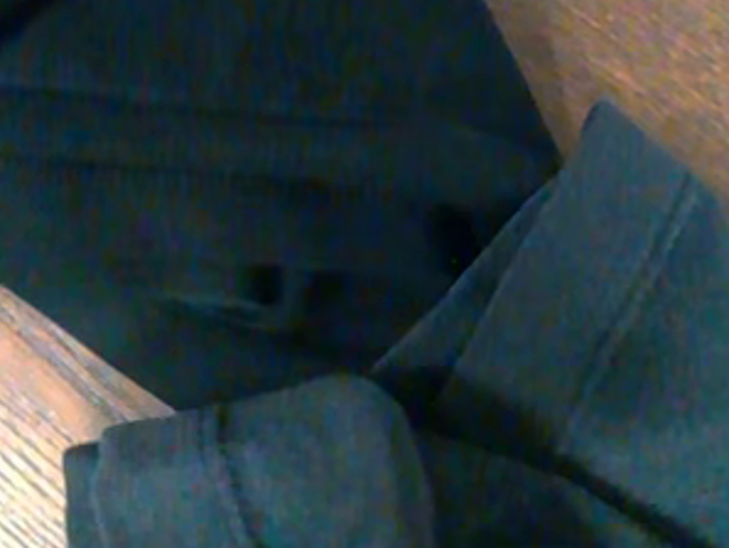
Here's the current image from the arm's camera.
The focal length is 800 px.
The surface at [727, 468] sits 0.14 meters from the camera.
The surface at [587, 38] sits 0.17 meters from the camera.
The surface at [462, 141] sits 0.14 meters from the camera.
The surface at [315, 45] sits 0.15 meters from the camera.
